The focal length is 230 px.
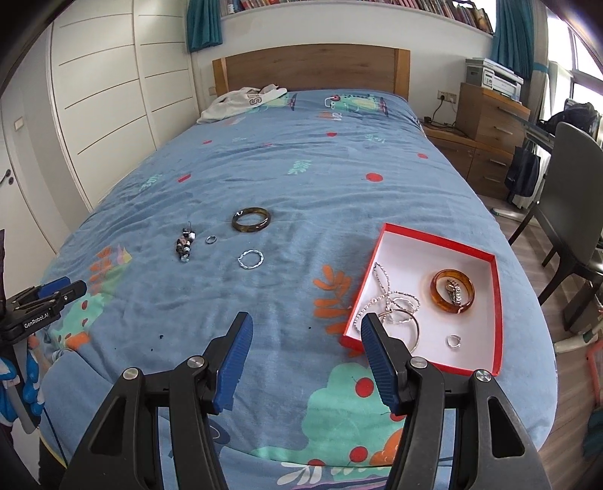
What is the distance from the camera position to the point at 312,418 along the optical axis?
20.7 centimetres

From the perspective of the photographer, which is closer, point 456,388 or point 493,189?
point 456,388

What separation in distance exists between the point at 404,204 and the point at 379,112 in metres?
1.00

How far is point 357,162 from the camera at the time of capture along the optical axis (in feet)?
2.04

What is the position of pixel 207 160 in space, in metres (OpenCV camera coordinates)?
(-0.342, -0.334, 0.698)

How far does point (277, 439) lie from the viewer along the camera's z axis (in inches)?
7.76

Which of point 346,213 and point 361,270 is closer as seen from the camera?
point 361,270

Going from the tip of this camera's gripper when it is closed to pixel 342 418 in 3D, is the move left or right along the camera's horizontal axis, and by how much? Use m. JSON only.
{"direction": "right", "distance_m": 0.037}

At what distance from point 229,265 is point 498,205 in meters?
1.94

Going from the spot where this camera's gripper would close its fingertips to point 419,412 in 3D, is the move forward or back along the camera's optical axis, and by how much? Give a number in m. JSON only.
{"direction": "back", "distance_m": 0.081}

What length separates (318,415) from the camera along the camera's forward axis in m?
0.21

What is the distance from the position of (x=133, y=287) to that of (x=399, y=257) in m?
0.48

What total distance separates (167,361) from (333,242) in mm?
318

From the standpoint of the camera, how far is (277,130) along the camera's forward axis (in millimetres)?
894

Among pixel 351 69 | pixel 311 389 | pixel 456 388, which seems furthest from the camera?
pixel 351 69

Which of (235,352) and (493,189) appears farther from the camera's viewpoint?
(493,189)

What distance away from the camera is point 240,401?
226 millimetres

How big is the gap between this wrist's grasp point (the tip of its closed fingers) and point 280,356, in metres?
0.16

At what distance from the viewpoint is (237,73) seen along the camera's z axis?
1408 millimetres

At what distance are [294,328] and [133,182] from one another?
863 mm

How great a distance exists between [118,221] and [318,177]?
0.58 metres

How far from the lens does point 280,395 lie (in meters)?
0.23

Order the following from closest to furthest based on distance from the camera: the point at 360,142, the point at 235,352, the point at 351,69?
1. the point at 235,352
2. the point at 360,142
3. the point at 351,69

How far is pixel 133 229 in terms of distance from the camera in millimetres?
458

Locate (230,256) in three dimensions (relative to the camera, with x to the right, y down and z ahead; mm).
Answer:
(-129, -2, 379)

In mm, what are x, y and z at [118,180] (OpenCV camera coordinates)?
(-1187, -485, 1049)

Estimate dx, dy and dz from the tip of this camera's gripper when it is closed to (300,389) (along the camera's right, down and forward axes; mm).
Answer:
(-8, 112, 103)
